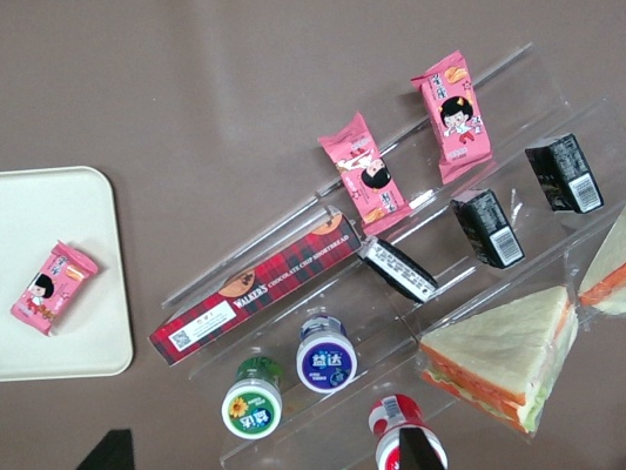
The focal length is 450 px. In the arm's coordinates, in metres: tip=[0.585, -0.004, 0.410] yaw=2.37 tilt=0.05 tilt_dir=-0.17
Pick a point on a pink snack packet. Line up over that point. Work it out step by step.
Pink snack packet: pixel (446, 87)
Spot straight below the gripper: (303, 282)
Error right in the image: about 0.151 m
Error up in the image: about 0.193 m
Image right, in the arm's axes = (cos(yaw), sin(yaw)) = (cos(2.37), sin(2.37)) = (-0.717, 0.697)
Image up, in the arm's axes = (-sin(yaw), cos(yaw)) = (-0.697, -0.717)
Move = error right * image right + error up * image up = 0.151 * (-0.717, 0.697) + 0.193 * (-0.697, -0.717) = (-0.243, -0.033) m
New position = tip + move = (0.585, -0.004) + (-0.243, -0.033) = (0.342, -0.037) m
Distance to move = sqrt((-0.243)^2 + (-0.033)^2) = 0.245 m
Lined up already (within 0.02 m)? 0.245 >= 0.02, so no
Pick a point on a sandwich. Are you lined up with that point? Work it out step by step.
Sandwich: pixel (498, 358)
Spot straight below the gripper: (303, 282)
Error right in the image: about 0.156 m
Error up in the image: about -0.045 m
Image right, in the arm's axes = (cos(yaw), sin(yaw)) = (cos(2.37), sin(2.37)) = (-0.717, 0.697)
Image up, in the arm's axes = (-sin(yaw), cos(yaw)) = (-0.697, -0.717)
Move = error right * image right + error up * image up = 0.156 * (-0.717, 0.697) + (-0.045) * (-0.697, -0.717) = (-0.080, 0.141) m
New position = tip + move = (0.585, -0.004) + (-0.080, 0.141) = (0.505, 0.137) m
Distance to move = sqrt((-0.080)^2 + 0.141^2) = 0.162 m
Lined up (within 0.02 m)? 0.162 >= 0.02, so no
